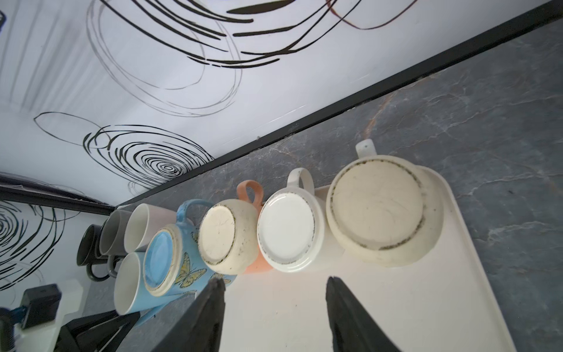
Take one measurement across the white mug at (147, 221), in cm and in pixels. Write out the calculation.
Physical size: about 9.2 cm
Edge pixels: (124, 244), (162, 208)
Size in the image = sqrt((162 - 124)^2 + (244 - 208)^2) = 52 px
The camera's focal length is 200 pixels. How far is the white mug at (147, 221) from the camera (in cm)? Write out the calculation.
Depth = focal length * physical size / size in the image = 200 * 9.2 / 52 = 35.4 cm
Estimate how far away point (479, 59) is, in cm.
22.4
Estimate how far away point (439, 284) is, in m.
0.184
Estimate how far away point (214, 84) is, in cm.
31.0
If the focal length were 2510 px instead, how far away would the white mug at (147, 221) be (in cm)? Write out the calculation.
Depth = focal length * physical size / size in the image = 2510 * 9.2 / 52 = 444.1 cm
